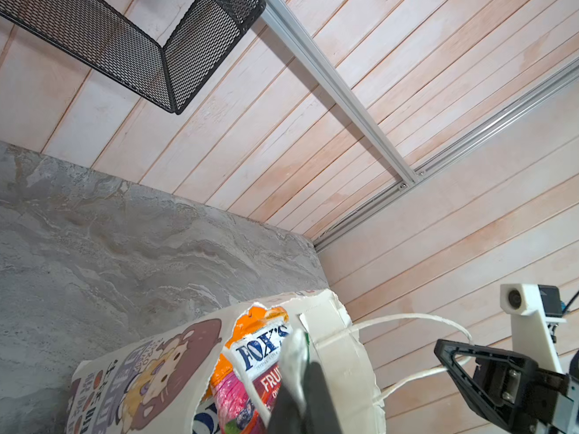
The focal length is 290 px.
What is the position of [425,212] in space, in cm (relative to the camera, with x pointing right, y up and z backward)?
(39.6, 1.2, -83.6)

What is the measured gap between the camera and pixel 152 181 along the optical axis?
55.8 cm

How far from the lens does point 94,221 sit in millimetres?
451

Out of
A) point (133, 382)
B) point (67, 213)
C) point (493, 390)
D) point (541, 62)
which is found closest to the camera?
point (133, 382)

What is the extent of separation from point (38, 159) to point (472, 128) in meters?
0.939

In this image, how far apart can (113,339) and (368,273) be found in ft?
2.274

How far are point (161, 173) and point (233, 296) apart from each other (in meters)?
0.255

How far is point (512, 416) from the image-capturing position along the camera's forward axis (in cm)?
26.3

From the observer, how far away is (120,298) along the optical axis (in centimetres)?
42.1

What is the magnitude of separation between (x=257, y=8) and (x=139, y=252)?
15.01 inches

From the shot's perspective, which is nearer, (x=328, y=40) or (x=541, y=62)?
(x=328, y=40)

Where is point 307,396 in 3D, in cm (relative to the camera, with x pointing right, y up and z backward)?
(0.5, -4.3, -7.7)

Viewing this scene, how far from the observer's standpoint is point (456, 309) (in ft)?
2.476

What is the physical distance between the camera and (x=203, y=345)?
0.214 m

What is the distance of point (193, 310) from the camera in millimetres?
498

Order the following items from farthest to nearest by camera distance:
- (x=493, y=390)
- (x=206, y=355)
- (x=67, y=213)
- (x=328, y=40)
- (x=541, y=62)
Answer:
(x=541, y=62), (x=328, y=40), (x=67, y=213), (x=493, y=390), (x=206, y=355)

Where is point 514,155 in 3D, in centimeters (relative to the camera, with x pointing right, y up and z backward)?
(58.6, 15.0, -73.6)

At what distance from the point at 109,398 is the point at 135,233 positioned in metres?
0.286

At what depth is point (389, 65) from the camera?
53.6 cm

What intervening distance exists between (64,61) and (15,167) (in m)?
0.152

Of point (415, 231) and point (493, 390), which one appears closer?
point (493, 390)

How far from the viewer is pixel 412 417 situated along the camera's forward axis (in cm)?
77.0

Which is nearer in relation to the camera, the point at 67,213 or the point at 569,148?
the point at 67,213
